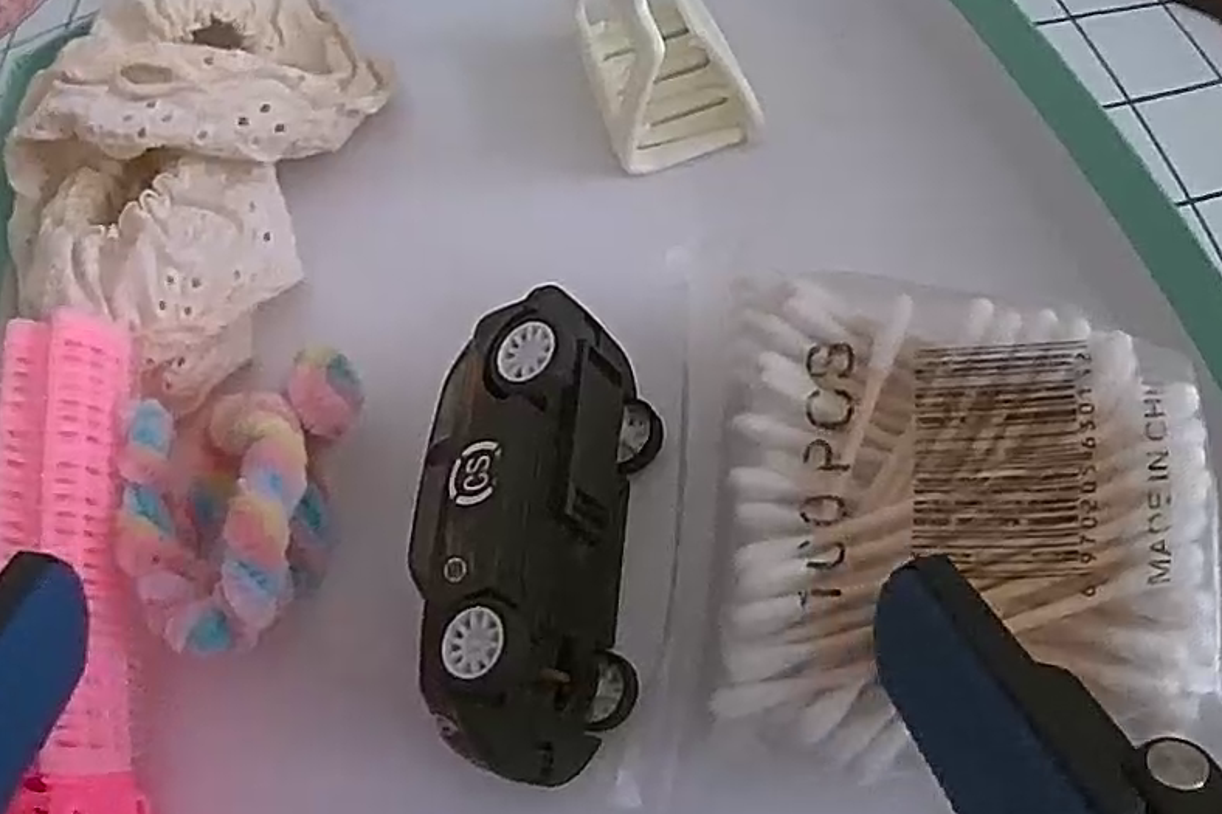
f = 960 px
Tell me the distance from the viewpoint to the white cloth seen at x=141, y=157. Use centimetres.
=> Around 19.4 cm.
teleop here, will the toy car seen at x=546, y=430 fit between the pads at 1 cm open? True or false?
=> False.
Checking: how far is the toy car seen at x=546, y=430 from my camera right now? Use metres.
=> Around 0.132 m.
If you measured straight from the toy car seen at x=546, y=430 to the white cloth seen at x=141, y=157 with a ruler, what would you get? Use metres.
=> Around 0.112 m.
